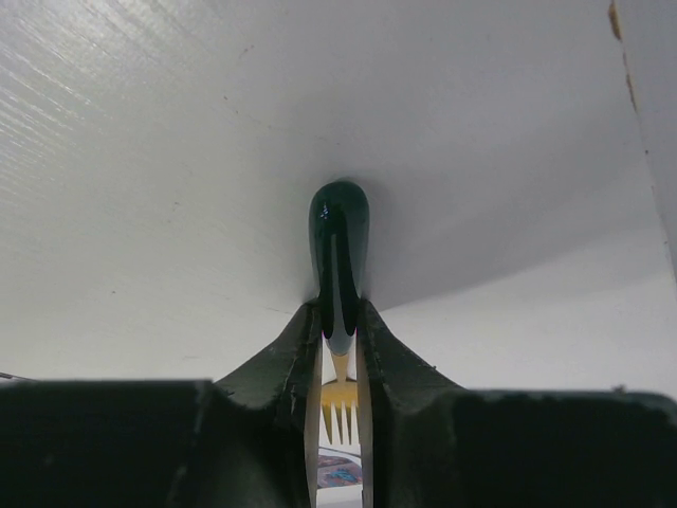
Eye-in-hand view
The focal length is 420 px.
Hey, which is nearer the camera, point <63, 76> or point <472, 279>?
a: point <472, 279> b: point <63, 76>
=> b: point <63, 76>
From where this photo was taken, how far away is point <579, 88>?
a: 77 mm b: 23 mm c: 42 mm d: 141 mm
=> a: 77 mm
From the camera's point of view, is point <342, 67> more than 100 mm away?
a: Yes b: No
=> b: No
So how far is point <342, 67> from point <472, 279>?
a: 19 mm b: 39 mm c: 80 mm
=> c: 80 mm
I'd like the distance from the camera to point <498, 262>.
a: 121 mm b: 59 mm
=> a: 121 mm
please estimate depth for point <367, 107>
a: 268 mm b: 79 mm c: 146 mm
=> b: 79 mm
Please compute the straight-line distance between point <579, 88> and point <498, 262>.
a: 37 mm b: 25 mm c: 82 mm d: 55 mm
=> d: 55 mm
